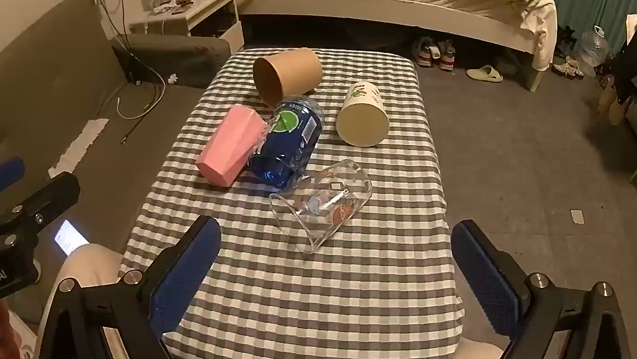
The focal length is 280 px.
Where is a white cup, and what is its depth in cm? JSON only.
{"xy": [364, 116], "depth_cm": 36.2}
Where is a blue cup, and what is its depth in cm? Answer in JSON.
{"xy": [293, 143], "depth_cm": 31.7}
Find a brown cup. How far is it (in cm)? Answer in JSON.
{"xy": [288, 76], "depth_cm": 40.0}
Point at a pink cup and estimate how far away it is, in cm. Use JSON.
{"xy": [230, 152], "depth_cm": 32.0}
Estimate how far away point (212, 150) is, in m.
0.314
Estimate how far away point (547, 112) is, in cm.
129.4
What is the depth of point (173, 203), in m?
0.315
